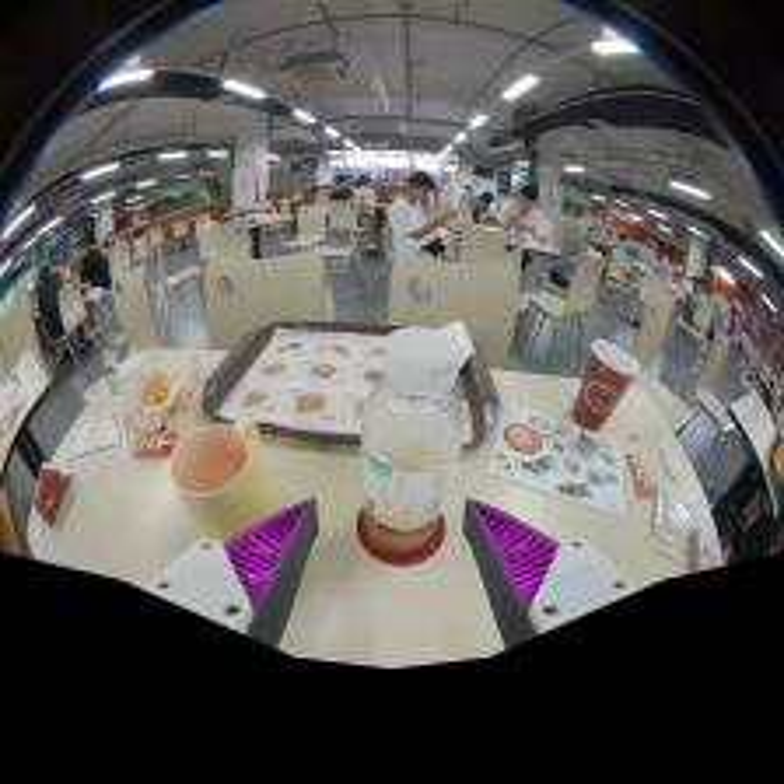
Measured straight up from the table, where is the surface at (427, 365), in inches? 8.1 inches.
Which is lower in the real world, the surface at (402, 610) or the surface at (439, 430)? The surface at (402, 610).
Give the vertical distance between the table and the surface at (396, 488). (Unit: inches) 4.9 inches.
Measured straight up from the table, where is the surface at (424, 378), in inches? 7.9 inches.
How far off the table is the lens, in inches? 11.4 inches.
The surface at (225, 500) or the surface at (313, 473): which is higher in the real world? The surface at (225, 500).
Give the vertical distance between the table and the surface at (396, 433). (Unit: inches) 6.5 inches.
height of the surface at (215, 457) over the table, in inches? 2.3 inches.
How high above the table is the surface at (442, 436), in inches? 6.4 inches.
